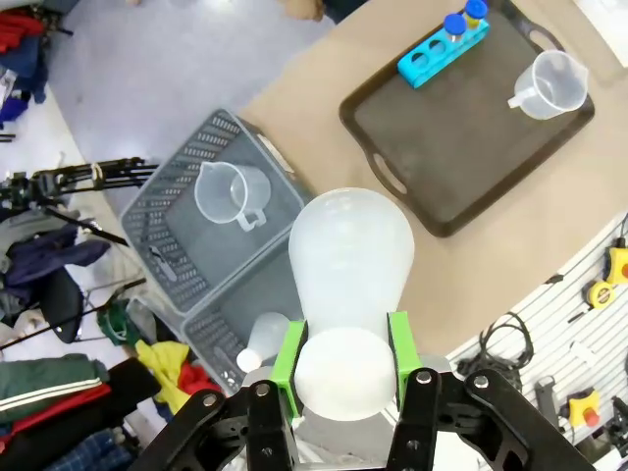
| depth to the flask seen at <350, 265> | 17 cm |
